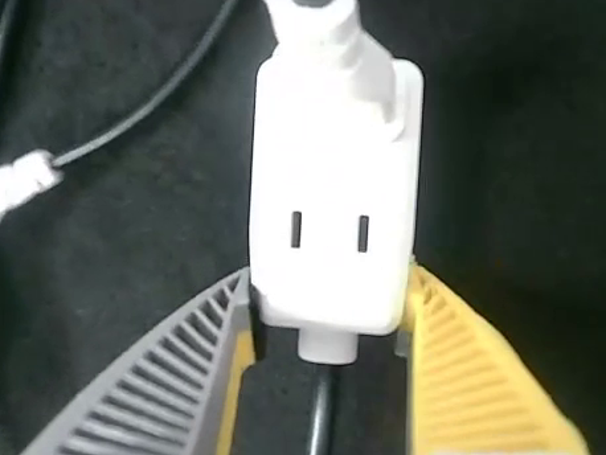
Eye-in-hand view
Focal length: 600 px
What's the distance from my viewpoint to the spot at pixel (84, 94)?
Answer:
From the viewpoint of this photo, the spot at pixel (84, 94) is 151 millimeters away.
What's the distance from my viewpoint to the spot at pixel (343, 292)?
Answer:
From the viewpoint of this photo, the spot at pixel (343, 292) is 116 millimeters away.
What's the distance from my viewpoint to the spot at pixel (368, 216)?
Answer:
From the viewpoint of this photo, the spot at pixel (368, 216) is 114 millimeters away.
What's the distance from my viewpoint to the spot at pixel (335, 180)?
Answer:
From the viewpoint of this photo, the spot at pixel (335, 180) is 114 millimeters away.
What's the distance from my viewpoint to the spot at pixel (16, 68)?
Answer:
From the viewpoint of this photo, the spot at pixel (16, 68) is 157 millimeters away.
What's the distance from my viewpoint to the spot at pixel (4, 98)?
Answer:
From the viewpoint of this photo, the spot at pixel (4, 98) is 158 millimeters away.
Distance, the spot at pixel (16, 68) to the spot at pixel (343, 292)?
Answer:
The straight-line distance between the spot at pixel (16, 68) and the spot at pixel (343, 292) is 106 millimeters.
In this picture, how far from the camera is the spot at pixel (580, 107)?
Answer:
The picture puts the spot at pixel (580, 107) at a depth of 127 millimeters.
